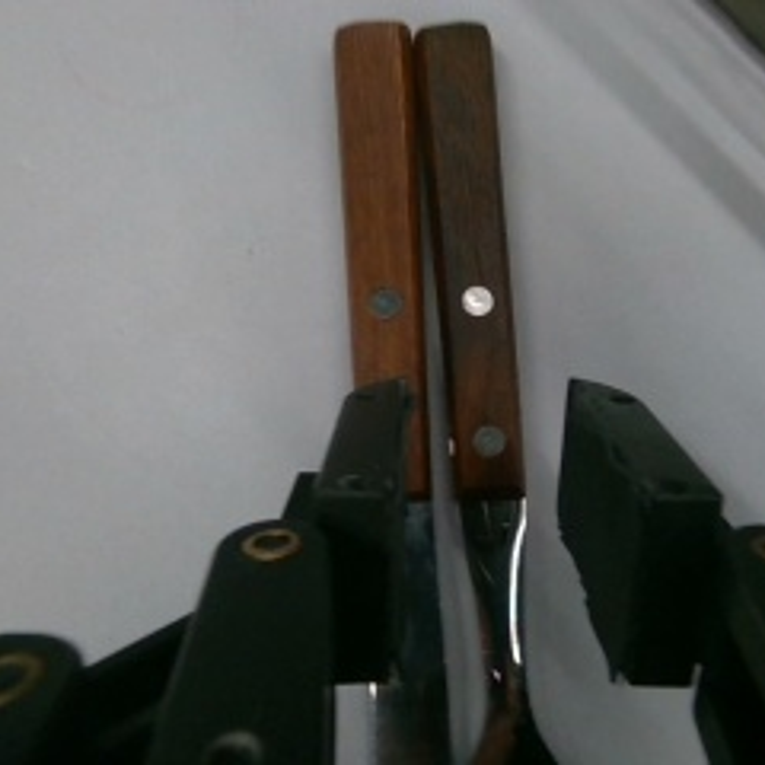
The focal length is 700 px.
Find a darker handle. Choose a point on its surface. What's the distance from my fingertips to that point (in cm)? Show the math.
Where the fingertips would meet: at (472, 423), depth ≈ 11.2 cm
Darker handle: at (457, 97), depth ≈ 13.5 cm
Ahead = object depth − fingertip depth = 13.5 − 11.2 = 2.3 cm
Right of the fingertips ≈ -0.1 cm
Down from the fingertips ≈ -6.2 cm
Distance = √(ahead² + right² + down²) = √(2.3² + (-0.1)² + (-6.2)²) = 6.6 cm
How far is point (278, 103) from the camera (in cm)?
14.7
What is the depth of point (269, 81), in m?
0.148
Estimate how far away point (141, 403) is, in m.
0.135
